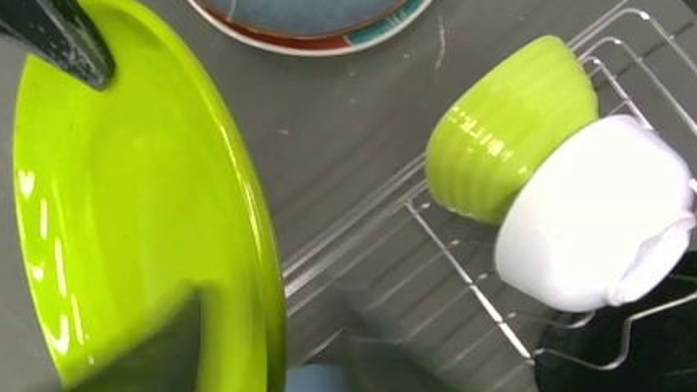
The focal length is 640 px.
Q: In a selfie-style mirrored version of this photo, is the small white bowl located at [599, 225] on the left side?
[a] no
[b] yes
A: b
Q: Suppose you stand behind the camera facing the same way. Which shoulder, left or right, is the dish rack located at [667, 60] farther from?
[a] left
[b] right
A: a
